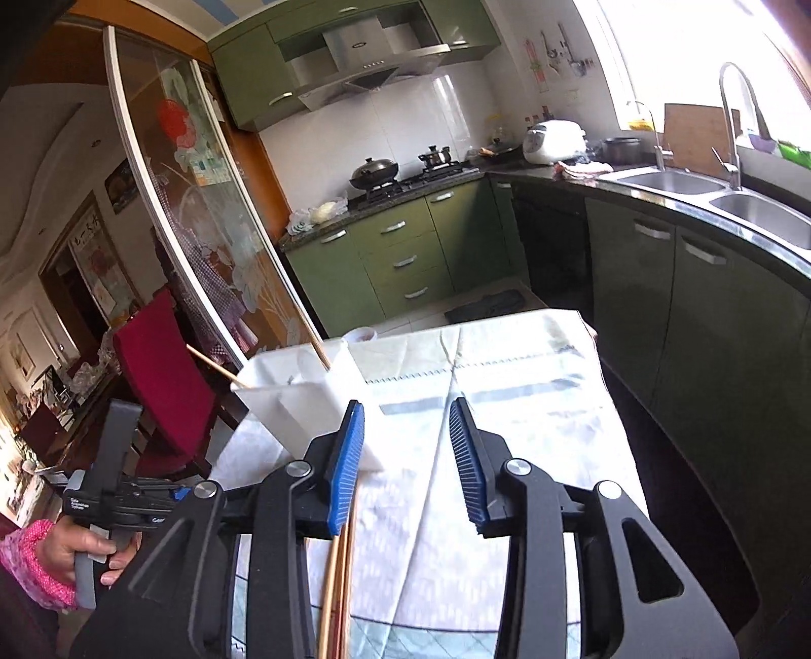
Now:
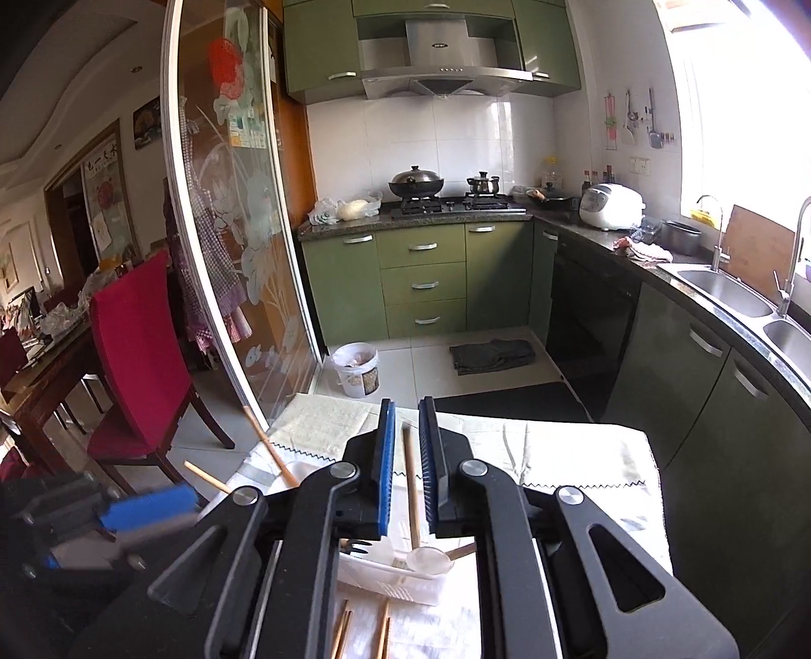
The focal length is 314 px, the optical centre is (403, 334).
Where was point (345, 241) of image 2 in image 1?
[323, 241]
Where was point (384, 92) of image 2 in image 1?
[322, 100]
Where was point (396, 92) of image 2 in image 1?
[333, 97]
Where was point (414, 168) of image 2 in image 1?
[368, 160]
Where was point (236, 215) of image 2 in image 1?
[219, 243]
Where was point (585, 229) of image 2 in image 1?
[533, 169]
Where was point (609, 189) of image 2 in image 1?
[544, 126]
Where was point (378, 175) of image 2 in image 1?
[340, 175]
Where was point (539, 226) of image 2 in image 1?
[493, 179]
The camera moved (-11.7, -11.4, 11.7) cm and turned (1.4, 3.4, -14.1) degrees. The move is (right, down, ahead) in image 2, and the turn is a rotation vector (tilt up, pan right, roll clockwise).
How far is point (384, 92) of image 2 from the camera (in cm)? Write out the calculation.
Same point in image 1: (322, 100)
Lens distortion: too large to triangulate
Estimated depth ≈ 147.7 cm
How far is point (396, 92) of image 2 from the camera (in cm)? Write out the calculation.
Same point in image 1: (333, 97)
Lens distortion: too large to triangulate
Estimated depth ≈ 150.6 cm
